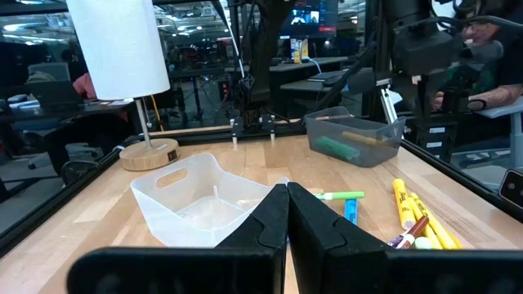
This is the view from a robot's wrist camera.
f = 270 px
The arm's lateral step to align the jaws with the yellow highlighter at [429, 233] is 20 cm right.
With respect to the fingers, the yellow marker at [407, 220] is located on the right.
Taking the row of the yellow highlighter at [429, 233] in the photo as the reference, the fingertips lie above it.
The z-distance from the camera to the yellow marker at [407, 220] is 36 cm.
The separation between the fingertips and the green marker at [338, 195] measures 33 cm.
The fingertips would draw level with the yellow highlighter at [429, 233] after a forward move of 18 cm.
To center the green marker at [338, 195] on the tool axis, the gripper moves 11 cm right and 15 cm down.
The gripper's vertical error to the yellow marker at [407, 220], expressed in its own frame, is 16 cm down.
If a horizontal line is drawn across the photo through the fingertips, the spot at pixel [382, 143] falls above it.
